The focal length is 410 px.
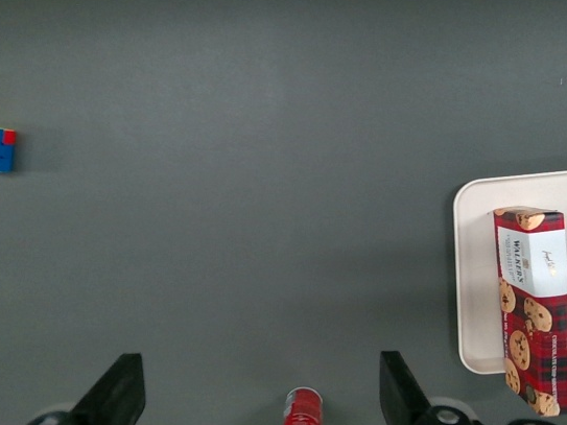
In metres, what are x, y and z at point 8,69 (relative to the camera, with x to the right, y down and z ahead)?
(-0.361, -0.188, 0.540)

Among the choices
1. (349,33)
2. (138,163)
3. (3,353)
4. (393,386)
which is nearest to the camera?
(393,386)

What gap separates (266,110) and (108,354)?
414mm

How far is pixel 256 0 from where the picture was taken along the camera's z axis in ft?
1.674

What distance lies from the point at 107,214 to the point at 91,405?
0.483m

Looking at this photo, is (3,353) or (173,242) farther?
(3,353)

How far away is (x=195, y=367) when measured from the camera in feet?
1.886

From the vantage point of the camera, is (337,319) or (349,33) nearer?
(349,33)

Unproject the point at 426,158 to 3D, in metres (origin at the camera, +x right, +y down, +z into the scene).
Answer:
(0.184, -0.070, 0.519)

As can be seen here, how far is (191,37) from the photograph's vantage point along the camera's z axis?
0.520m

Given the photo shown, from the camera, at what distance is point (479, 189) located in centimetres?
51.9

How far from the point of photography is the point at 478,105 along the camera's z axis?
50.7cm

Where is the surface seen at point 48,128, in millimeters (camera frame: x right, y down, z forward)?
(-314, -112, 546)

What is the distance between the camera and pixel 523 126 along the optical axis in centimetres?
50.7

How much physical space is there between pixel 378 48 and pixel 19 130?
1.589ft

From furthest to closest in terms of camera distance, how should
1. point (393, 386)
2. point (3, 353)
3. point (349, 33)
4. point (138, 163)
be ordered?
point (3, 353)
point (138, 163)
point (349, 33)
point (393, 386)

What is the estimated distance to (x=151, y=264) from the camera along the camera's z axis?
0.560 metres

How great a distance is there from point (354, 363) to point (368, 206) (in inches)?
8.76

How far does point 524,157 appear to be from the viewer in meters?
0.511

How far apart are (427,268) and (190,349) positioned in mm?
348

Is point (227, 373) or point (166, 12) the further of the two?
point (227, 373)

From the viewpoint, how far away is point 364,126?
51.9 centimetres

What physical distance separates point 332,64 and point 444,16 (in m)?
0.146
